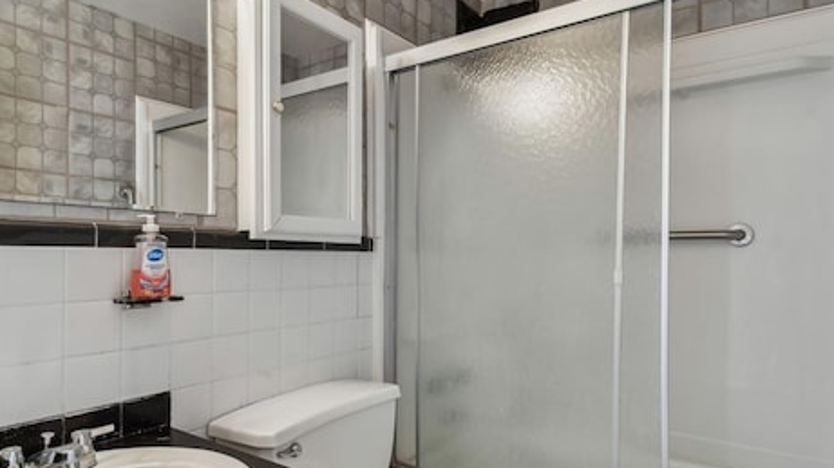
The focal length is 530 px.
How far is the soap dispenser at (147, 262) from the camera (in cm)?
100.5
